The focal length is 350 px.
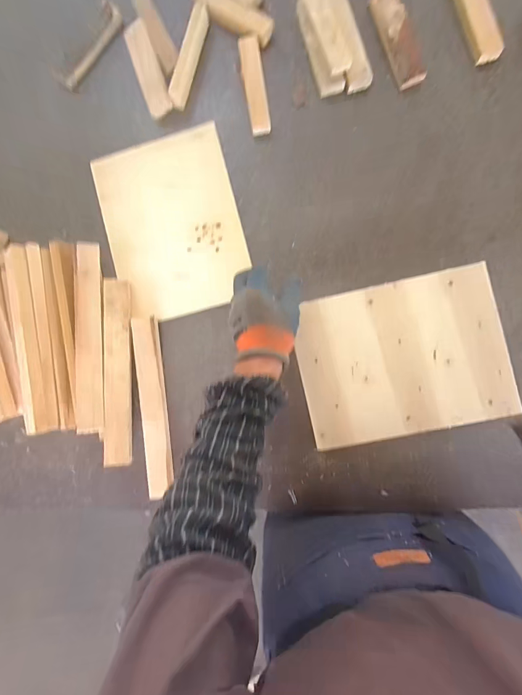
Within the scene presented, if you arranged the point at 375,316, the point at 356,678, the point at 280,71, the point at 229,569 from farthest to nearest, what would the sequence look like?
the point at 280,71 > the point at 375,316 > the point at 229,569 > the point at 356,678

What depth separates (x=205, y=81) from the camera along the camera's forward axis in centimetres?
60.5

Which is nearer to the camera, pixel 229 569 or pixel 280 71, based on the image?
pixel 229 569

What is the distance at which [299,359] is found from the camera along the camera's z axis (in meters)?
0.544

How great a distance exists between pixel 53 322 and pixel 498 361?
693 millimetres

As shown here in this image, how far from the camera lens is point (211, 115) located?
0.601m

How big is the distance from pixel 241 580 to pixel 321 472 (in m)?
0.267

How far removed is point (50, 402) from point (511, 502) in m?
0.736

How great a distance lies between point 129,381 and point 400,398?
0.430 meters

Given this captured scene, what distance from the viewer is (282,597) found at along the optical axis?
0.436 metres

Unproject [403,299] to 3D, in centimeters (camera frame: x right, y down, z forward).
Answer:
(21.6, -7.3, 52.8)

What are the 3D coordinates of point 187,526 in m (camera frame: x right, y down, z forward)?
(-0.069, 0.170, 0.329)

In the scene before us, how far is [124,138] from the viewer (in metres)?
0.612

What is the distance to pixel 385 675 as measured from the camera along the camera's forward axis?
0.247 metres

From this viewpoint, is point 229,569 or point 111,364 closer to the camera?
point 229,569

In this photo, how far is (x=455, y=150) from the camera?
542 millimetres

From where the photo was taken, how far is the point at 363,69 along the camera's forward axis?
21.75 inches

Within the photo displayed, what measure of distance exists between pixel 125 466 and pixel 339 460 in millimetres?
355

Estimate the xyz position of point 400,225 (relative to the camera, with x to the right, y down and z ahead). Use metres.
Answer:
(0.221, -0.195, 0.551)

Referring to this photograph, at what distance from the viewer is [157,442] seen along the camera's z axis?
0.574 meters

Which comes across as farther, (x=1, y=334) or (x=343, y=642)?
(x=1, y=334)

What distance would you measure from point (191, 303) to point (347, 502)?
41.2 centimetres

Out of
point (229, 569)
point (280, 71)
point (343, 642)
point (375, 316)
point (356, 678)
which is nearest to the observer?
point (356, 678)
